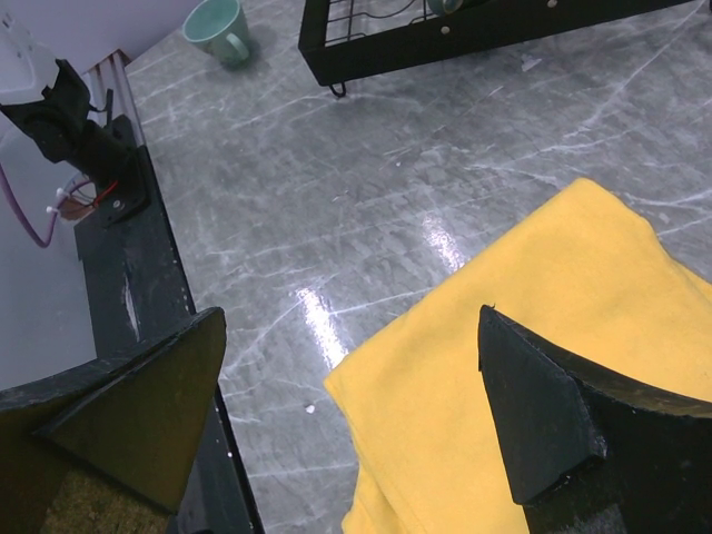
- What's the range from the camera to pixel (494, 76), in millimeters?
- Pixel (494, 76) sits about 441 mm away.
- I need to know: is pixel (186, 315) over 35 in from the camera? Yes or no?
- no
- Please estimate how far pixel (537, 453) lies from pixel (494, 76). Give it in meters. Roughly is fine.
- The distance is about 0.43 m.
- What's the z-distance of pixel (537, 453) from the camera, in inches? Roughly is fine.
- Close to 4 in.
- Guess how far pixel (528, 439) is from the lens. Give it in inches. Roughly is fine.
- Somewhere near 4 in.
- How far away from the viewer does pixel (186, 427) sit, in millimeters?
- Roughly 117 mm from the viewpoint.
